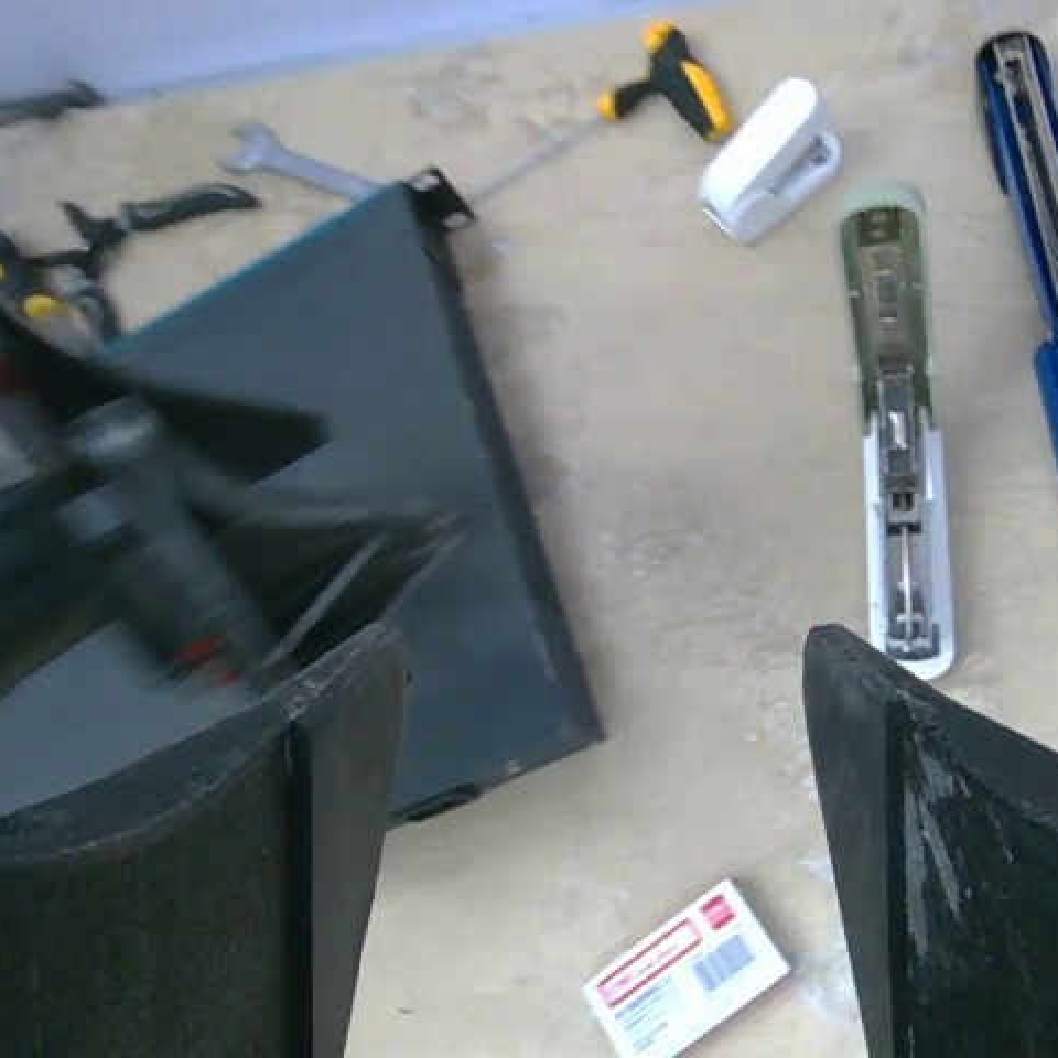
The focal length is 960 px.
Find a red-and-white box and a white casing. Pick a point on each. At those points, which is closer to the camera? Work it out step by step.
Red-and-white box: at (704, 964), depth ~ 33.7 cm
White casing: at (774, 164), depth ~ 41.1 cm
Depths: 33.7 < 41.1
Closer to the camera: red-and-white box
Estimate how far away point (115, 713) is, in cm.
42.3
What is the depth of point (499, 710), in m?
0.361
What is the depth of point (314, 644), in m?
0.273
